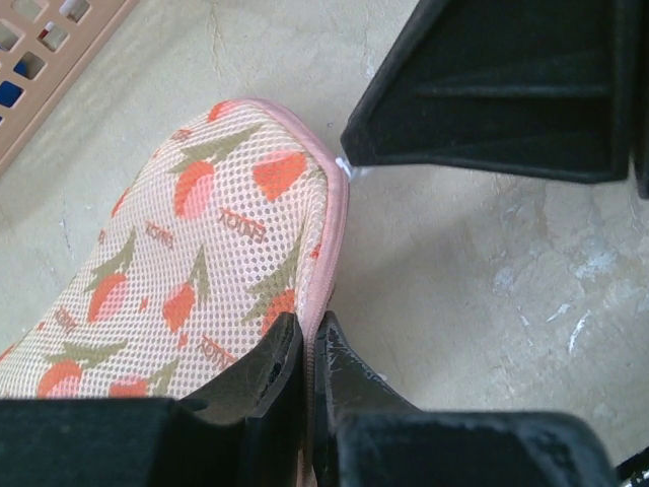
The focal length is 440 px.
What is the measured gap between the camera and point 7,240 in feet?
0.89

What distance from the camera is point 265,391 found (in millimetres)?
80

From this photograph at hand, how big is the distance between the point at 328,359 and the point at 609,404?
18.4 centimetres

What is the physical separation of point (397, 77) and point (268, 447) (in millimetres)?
97

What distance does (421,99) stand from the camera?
12.1 centimetres

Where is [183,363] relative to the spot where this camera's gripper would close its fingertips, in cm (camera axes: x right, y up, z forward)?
(-5.5, -2.5, 3.6)

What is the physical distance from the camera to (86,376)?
0.20 meters

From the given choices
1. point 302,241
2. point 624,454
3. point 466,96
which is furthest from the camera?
point 624,454

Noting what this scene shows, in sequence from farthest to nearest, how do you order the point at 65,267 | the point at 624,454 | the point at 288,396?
the point at 65,267 → the point at 624,454 → the point at 288,396

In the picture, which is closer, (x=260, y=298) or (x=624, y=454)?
(x=260, y=298)

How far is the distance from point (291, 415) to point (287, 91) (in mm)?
199

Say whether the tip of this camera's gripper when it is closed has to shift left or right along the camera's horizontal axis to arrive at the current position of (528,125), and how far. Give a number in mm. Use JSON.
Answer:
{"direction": "right", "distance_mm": 58}

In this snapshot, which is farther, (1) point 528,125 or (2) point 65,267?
(2) point 65,267

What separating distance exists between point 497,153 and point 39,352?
0.22m

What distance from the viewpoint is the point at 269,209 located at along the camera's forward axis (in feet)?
0.54

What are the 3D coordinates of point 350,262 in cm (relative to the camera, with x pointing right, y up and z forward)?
(1.4, -1.0, 23.4)

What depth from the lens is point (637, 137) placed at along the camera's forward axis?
89 millimetres

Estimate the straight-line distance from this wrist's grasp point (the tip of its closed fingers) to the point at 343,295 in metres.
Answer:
0.09

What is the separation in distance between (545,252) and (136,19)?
27.1 centimetres

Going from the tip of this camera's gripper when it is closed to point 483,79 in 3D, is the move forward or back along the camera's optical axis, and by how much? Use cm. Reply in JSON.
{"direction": "back", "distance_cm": 4.0}

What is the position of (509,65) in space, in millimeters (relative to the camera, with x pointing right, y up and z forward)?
(45, 43, 104)

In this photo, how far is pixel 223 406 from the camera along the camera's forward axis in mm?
72

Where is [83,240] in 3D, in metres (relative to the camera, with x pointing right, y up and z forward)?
(-0.144, 0.001, 0.262)

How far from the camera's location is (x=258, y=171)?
6.61 inches

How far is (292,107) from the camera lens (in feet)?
0.81

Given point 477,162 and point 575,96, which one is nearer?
point 575,96

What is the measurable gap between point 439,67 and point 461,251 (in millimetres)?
130
